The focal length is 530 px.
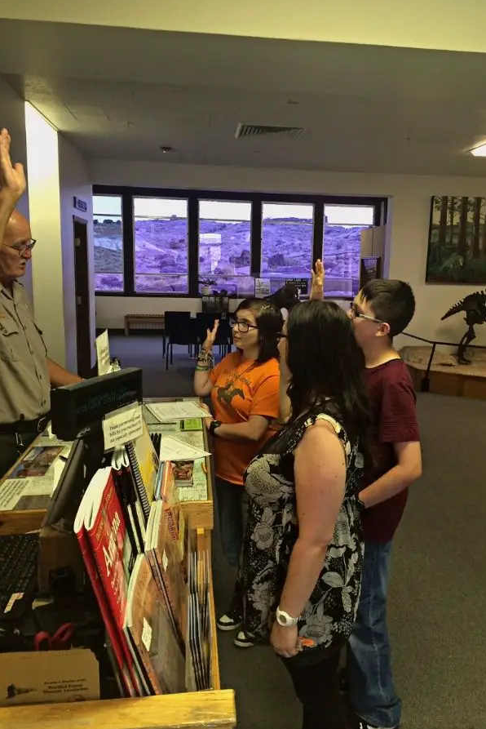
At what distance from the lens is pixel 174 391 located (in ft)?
21.5

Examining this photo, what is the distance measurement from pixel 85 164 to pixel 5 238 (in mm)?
6319

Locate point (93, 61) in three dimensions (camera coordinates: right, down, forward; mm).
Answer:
(-982, -1986, 3479)

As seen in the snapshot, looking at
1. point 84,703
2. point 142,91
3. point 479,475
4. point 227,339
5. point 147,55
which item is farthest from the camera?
point 227,339

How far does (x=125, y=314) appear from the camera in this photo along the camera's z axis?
11.8m

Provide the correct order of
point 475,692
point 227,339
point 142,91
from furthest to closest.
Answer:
point 227,339
point 142,91
point 475,692

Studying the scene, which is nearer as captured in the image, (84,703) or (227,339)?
(84,703)

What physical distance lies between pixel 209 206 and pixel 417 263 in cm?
519

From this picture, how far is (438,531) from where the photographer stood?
315 cm

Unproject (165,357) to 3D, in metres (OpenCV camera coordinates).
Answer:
(-1.32, -0.11, 8.98)

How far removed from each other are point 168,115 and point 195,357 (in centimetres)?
416

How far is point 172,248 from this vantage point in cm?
1202

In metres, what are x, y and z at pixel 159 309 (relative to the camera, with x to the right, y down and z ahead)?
(-1.88, -1.23, 11.95)

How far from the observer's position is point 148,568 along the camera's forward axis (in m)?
0.86

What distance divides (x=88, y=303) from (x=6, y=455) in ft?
19.7

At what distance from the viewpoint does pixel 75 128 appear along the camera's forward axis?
20.2 ft

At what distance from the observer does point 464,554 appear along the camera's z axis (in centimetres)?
290

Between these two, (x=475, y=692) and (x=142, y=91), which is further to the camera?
(x=142, y=91)

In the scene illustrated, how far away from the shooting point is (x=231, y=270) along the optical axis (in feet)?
40.0

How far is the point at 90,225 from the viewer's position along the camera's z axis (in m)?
7.76

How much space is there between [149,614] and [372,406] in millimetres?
845

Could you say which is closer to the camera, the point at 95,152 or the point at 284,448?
the point at 284,448

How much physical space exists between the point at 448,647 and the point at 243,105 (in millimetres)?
4853
